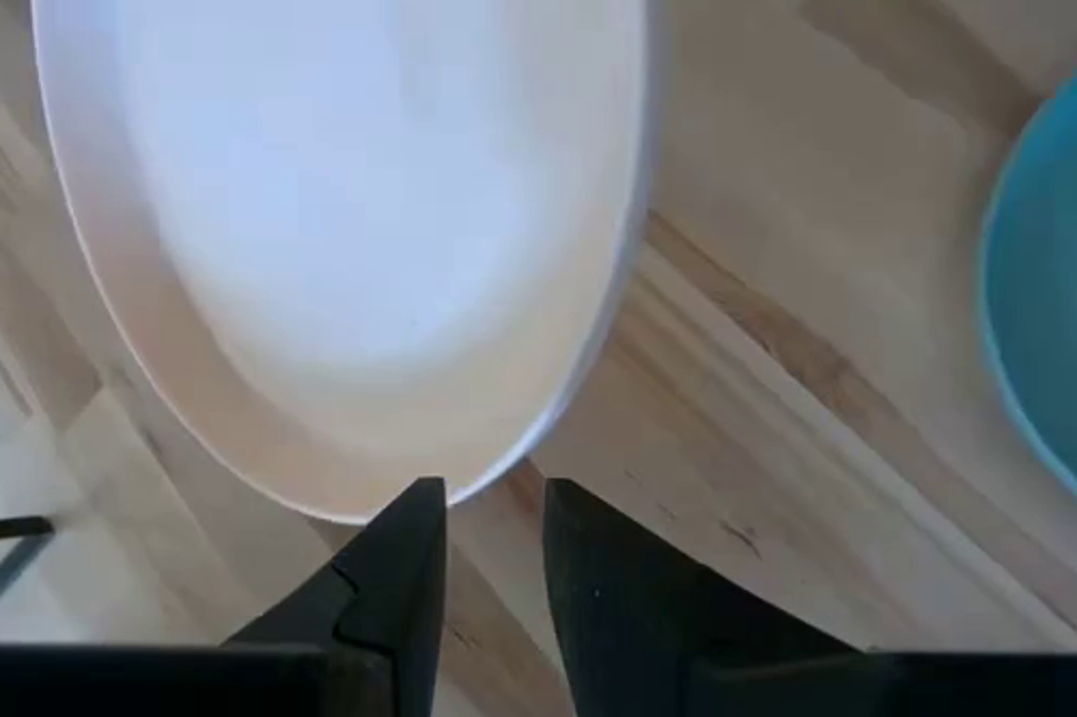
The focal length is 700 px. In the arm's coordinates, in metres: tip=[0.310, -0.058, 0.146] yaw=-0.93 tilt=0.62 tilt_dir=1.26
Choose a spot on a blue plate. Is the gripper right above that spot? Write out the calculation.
Blue plate: at (1054, 220)
Where the gripper would land: (634, 497)
Gap right in the picture ~ 0.129 m
Gap up in the picture ~ 0.085 m
Picture right, in the arm's axes = (cos(yaw), sin(yaw)) = (cos(-0.93), sin(-0.93)) = (0.598, -0.802)
Picture up, in the arm's axes = (-sin(yaw), cos(yaw)) = (0.802, 0.598)
Move = gap right * picture right + gap up * picture up = 0.129 * (0.598, -0.802) + 0.085 * (0.802, 0.598) = (0.145, -0.053) m
Goal = tip + move = (0.310, -0.058) + (0.145, -0.053) = (0.455, -0.111) m
Length of the move = sqrt(0.145**2 + (-0.053)**2) = 0.154 m
Lined up (within 0.02 m)? 0.154 >= 0.02, so no
